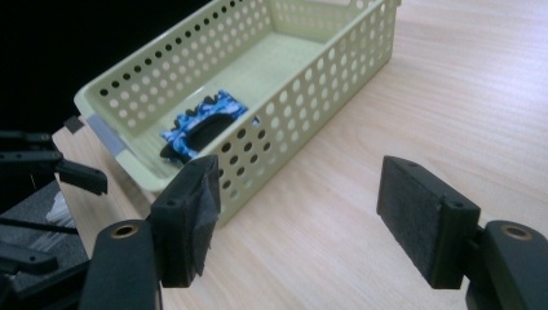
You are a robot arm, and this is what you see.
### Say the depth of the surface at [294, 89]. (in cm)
~22 centimeters

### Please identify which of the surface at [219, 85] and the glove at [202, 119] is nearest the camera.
the glove at [202, 119]

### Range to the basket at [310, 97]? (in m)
~0.24 meters

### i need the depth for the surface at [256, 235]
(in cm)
~23 centimeters

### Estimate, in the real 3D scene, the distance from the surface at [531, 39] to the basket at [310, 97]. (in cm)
~23 centimeters

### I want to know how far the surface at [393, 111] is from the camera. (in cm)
~27 centimeters

